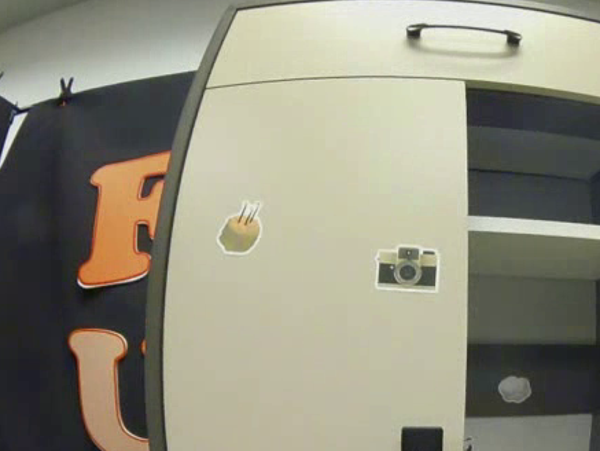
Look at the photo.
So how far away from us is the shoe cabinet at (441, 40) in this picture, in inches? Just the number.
16.4
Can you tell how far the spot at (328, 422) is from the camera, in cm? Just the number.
31.0
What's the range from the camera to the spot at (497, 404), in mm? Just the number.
534
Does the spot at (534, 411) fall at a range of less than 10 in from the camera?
nope
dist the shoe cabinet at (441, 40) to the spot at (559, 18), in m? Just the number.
0.164
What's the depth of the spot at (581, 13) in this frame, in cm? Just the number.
41.2
